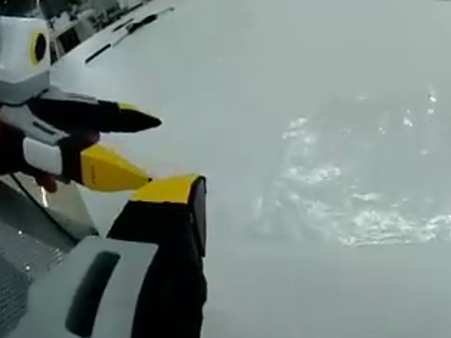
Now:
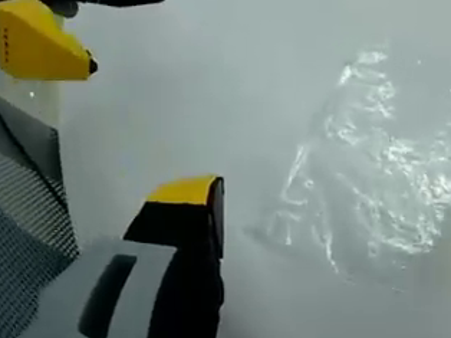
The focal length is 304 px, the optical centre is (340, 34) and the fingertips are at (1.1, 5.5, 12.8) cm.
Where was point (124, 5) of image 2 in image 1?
[135, 130]
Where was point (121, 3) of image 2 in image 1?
[133, 130]
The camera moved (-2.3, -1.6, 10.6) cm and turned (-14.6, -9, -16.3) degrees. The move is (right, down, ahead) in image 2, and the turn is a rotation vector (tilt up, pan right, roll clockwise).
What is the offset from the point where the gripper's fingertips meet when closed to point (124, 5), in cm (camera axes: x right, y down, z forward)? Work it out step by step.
In image 1: (135, 130)
Lens distortion: too large to triangulate
Depth by eye ≈ 18.0 cm
Right of the camera ≈ -15.8 cm
Down from the camera ≈ -2.2 cm
Offset = (right, down, depth) − fingertips = (-15.8, -2.2, 18.0) − (1.1, 5.5, 12.8) = (-16.9, -7.7, 5.2) cm
Between the fingers? no
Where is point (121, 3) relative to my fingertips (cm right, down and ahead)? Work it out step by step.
In image 1: (133, 130)
Lens distortion: too large to triangulate
Depth by eye ≈ 17.7 cm
Right of the camera ≈ -15.8 cm
Down from the camera ≈ -2.3 cm
Offset = (right, down, depth) − fingertips = (-15.8, -2.3, 17.7) − (1.1, 5.5, 12.8) = (-16.9, -7.8, 4.9) cm
Between the fingers? no
